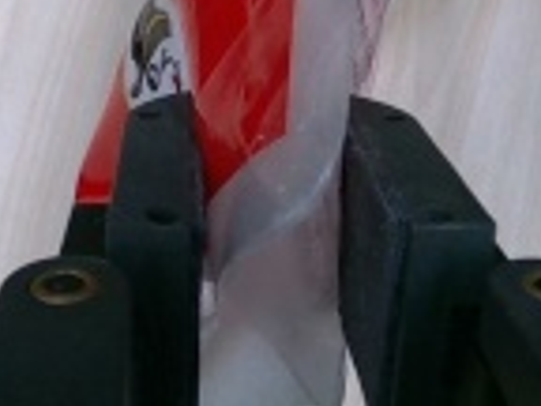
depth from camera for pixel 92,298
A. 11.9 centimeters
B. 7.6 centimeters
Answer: B.
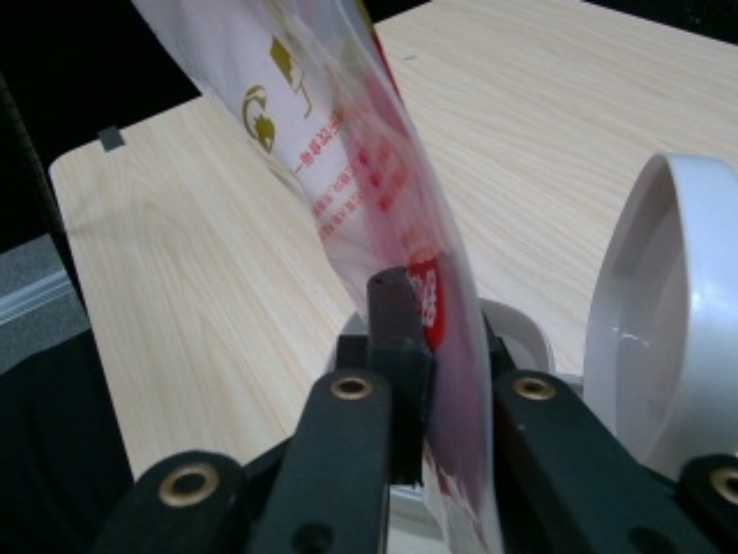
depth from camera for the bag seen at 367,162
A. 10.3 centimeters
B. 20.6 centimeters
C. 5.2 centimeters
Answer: A.
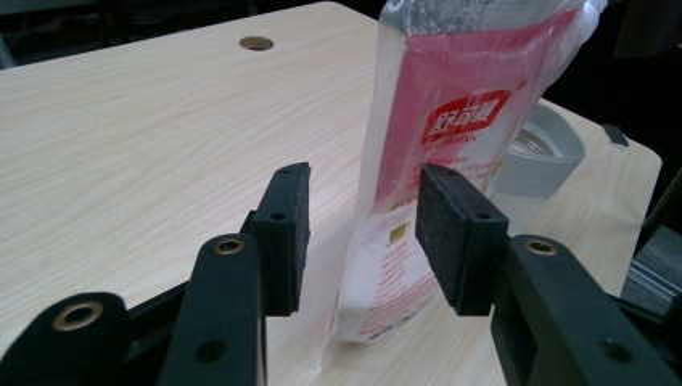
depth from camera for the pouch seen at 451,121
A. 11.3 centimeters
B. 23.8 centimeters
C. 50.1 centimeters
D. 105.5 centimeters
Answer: A.
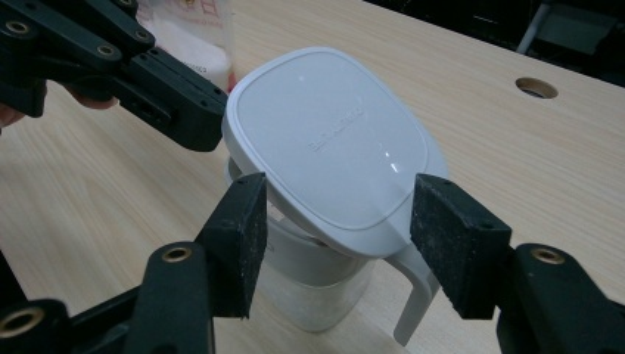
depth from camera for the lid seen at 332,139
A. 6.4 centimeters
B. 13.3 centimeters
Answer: B.
